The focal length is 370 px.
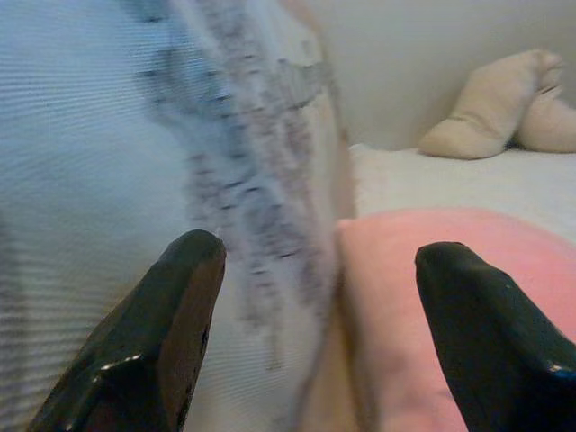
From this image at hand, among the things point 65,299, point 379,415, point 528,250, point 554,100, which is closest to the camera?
point 65,299

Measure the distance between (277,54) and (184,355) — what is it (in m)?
0.326

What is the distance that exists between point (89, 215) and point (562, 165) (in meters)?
1.104

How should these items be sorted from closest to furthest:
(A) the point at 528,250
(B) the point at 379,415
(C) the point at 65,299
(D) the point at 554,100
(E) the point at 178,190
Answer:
(C) the point at 65,299 < (E) the point at 178,190 < (B) the point at 379,415 < (A) the point at 528,250 < (D) the point at 554,100

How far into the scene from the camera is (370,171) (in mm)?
956

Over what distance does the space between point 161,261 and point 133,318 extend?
0.067 feet

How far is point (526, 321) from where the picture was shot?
0.064 m

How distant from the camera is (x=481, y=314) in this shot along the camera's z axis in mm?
70

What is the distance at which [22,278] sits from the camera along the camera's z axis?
0.242 ft

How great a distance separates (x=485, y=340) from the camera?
69mm

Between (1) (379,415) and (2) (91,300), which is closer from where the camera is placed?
(2) (91,300)

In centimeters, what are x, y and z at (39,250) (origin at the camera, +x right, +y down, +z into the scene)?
(-5.3, 0.7, 7.7)

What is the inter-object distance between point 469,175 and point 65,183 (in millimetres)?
933

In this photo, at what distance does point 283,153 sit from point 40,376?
0.234 m

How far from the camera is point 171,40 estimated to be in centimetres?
14.1

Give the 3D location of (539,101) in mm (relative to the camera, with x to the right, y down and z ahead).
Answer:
(677, -316, 1014)

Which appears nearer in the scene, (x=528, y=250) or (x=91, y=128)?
(x=91, y=128)

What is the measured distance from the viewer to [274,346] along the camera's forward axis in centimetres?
19.5

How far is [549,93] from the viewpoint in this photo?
101.7 centimetres

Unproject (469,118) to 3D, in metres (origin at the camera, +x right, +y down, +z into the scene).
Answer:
(0.497, -0.275, 1.040)

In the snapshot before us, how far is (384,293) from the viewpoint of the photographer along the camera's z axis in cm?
29.4

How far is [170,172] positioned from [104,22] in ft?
0.159

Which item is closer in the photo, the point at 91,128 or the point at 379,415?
the point at 91,128
